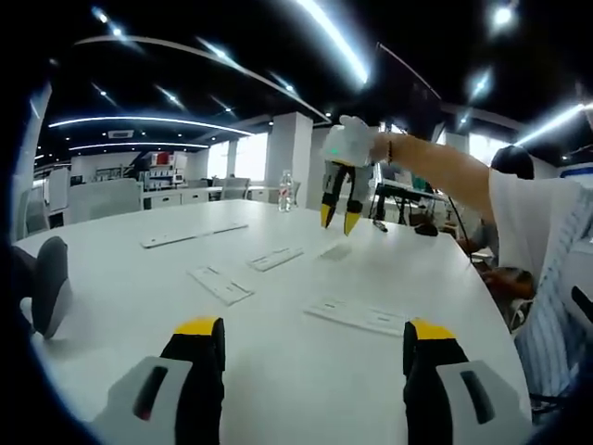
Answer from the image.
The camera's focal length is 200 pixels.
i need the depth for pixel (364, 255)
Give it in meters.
0.367 m
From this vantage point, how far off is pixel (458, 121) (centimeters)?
259.1 cm
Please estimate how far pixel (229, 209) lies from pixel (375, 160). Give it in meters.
0.674 m
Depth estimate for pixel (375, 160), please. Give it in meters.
0.318 m
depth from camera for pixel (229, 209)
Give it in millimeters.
805 mm
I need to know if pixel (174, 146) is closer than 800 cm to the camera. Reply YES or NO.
YES
